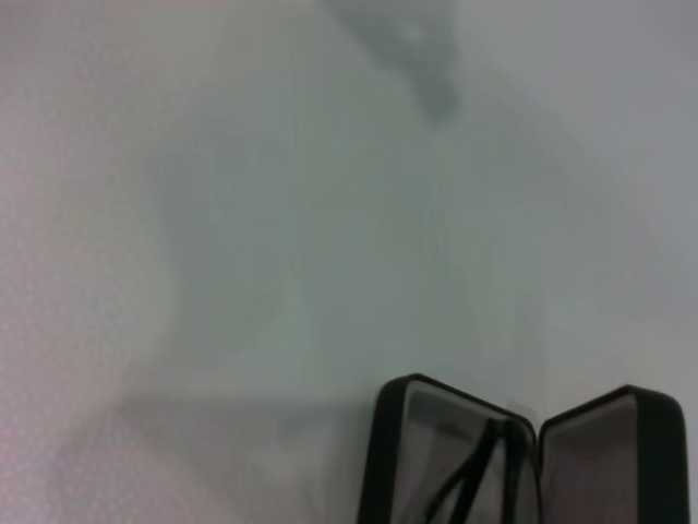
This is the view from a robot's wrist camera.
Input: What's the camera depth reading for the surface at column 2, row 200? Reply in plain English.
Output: The depth is 15.1 cm.
